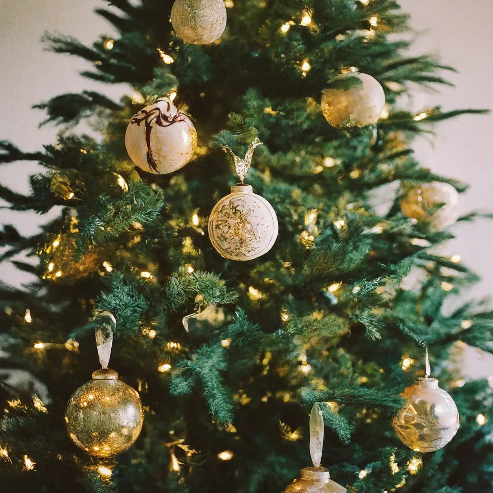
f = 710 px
**Can I get the width of the cream ball ornament with brown marbling at pixel x=160, y=138? Use cm.**
Looks like 7.3cm.

**Set the gripper width for the christmas ornament at pixel x=104, y=403: how wide is it? Use cm.**
Something like 7.6cm.

**Find the depth of the cream ball ornament with brown marbling at pixel x=160, y=138. Use cm.**
Estimated at 73.1cm.

**Could you tell me the width of the ornament hanging loop at pixel x=104, y=334? Use cm.**
About 2.0cm across.

**What size is the ornament hanging loop at pixel x=104, y=334 along its longest edge? Use cm.**
Approximately 6.2cm.

